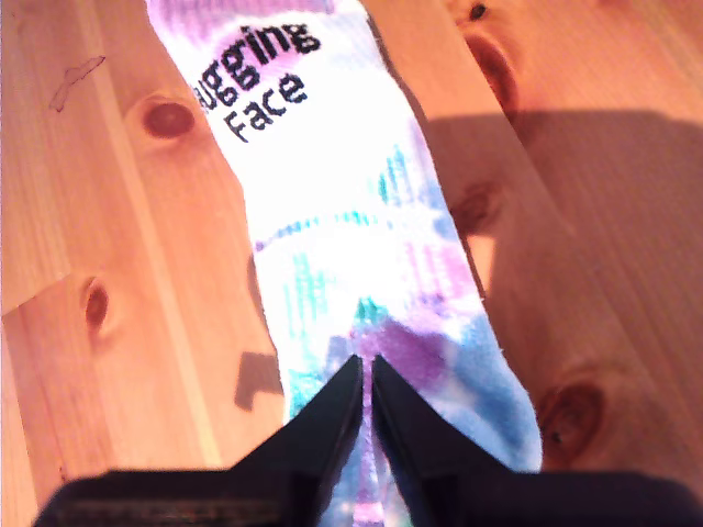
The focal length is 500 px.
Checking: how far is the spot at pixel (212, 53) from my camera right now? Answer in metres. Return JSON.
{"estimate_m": 0.151}
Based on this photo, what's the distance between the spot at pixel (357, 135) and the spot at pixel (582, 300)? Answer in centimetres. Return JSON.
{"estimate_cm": 8.2}
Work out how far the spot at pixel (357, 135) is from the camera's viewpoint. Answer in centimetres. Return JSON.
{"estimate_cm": 15.2}
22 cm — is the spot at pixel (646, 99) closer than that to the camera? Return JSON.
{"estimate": true}
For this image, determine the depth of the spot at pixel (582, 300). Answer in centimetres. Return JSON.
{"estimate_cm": 14.5}
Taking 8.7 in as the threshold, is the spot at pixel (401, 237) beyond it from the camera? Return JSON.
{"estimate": false}
